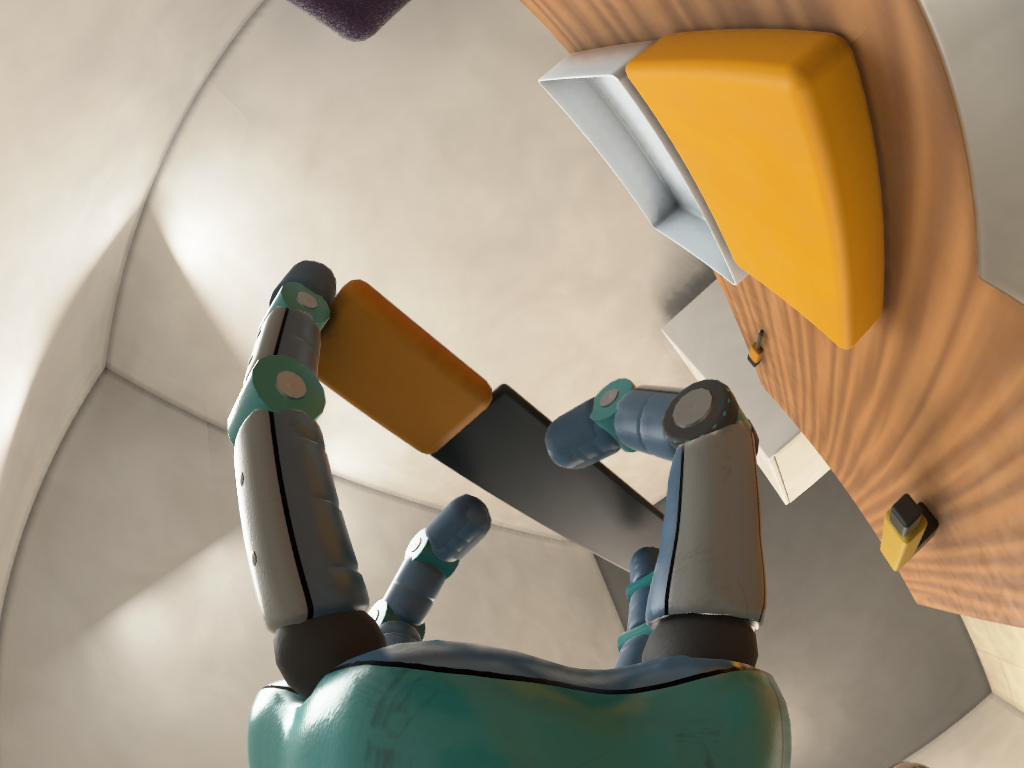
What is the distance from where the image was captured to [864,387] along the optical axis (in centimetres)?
30.7

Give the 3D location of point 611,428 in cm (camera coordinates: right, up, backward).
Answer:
(2.4, -1.1, -9.0)

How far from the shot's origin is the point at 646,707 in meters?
0.027

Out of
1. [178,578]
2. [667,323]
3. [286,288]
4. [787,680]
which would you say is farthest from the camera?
[787,680]

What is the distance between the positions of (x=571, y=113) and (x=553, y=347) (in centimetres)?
144.3

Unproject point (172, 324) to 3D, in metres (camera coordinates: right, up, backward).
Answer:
(-1.394, 0.244, -1.157)

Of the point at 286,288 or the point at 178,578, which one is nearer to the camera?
the point at 286,288

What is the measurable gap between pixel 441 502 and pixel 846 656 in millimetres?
3300

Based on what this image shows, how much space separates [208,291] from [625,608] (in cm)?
381.7

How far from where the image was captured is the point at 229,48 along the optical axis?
63.7 centimetres

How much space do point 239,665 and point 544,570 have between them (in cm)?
233.3

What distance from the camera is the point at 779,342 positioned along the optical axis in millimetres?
514

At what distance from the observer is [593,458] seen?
0.098 meters

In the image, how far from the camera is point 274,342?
0.063 metres

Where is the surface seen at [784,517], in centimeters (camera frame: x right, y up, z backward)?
(222.3, -108.9, -250.4)

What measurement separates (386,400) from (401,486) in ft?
7.460

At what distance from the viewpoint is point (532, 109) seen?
1072mm

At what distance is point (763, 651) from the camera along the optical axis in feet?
6.852

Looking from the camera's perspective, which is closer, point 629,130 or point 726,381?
point 629,130

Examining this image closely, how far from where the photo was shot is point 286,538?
4.2 centimetres

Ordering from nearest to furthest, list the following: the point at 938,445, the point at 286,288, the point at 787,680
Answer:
1. the point at 286,288
2. the point at 938,445
3. the point at 787,680

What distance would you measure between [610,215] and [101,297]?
201.3cm

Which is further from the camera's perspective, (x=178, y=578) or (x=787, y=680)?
(x=787, y=680)
